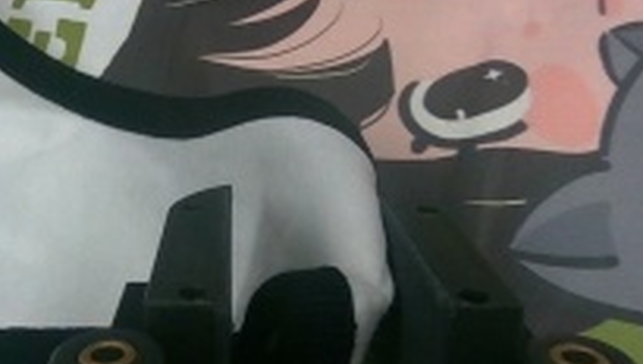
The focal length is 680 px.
Prompt: Can you measure the spot at (525, 54) to the spot at (434, 343), in mm? Just the number.
Response: 78

Prompt: Please tell me the depth of the spot at (519, 4) as seen from the camera. [mm] Just the number.
Response: 141

Prompt: Okay, how far behind the spot at (324, 293) does the spot at (70, 89) sit, in mm? Just the number.
Response: 56

Prompt: 70 mm — is the spot at (553, 130) closer than that to the camera? Yes or no?
Response: No.

Prompt: What's the camera's distance to the spot at (434, 343), in mm? Just the number.
Response: 75

